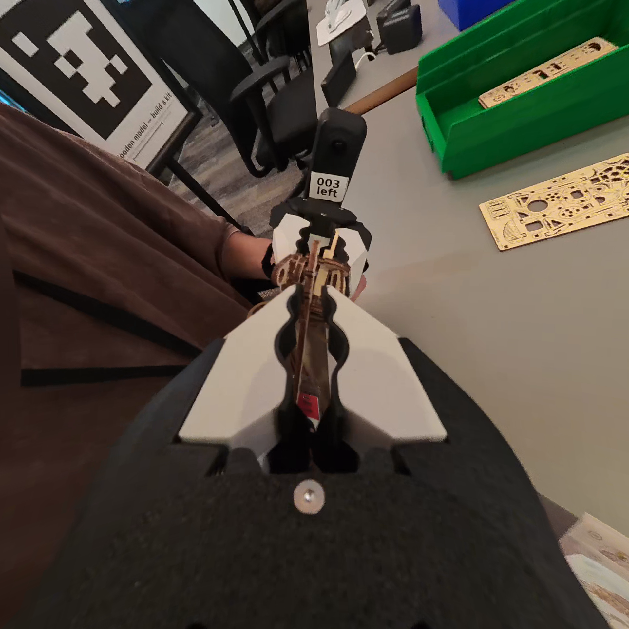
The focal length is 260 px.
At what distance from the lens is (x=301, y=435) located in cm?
24.8

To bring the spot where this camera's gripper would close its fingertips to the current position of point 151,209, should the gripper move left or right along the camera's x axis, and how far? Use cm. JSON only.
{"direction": "left", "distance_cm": 22.1}

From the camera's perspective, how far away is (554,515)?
0.235 metres

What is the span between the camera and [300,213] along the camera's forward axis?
258mm

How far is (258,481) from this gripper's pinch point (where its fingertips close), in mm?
112

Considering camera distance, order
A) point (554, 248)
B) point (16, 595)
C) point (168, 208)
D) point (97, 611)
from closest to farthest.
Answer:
point (97, 611), point (16, 595), point (554, 248), point (168, 208)

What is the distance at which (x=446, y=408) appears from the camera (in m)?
0.070

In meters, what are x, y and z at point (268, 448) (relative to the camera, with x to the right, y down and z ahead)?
(-0.013, 0.038, 0.075)

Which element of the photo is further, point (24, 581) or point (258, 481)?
point (24, 581)

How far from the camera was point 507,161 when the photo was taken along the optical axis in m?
0.407

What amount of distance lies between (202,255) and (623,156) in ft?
1.904

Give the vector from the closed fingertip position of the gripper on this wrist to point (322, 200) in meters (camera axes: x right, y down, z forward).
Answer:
(0.010, -0.112, 0.143)

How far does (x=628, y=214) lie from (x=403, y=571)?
0.461 m

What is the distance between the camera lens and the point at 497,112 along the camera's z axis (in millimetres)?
337

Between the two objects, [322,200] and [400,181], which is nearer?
[322,200]

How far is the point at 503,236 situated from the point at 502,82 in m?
0.337

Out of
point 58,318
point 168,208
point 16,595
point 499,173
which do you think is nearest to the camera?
point 16,595

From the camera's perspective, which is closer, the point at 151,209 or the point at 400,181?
the point at 151,209

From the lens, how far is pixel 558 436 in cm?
25.5

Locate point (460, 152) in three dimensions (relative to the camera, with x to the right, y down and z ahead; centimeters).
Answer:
(21.5, -23.8, 38.8)

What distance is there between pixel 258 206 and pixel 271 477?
206.9 centimetres

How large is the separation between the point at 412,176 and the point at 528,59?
0.255m

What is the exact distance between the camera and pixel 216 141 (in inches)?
113.19

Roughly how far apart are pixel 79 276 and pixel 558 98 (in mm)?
576

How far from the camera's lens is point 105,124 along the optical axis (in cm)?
45.9

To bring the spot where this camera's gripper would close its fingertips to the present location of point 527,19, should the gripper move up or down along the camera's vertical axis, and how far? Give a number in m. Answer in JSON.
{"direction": "up", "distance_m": 0.438}

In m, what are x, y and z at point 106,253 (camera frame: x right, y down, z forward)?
(-0.219, -0.064, 0.278)
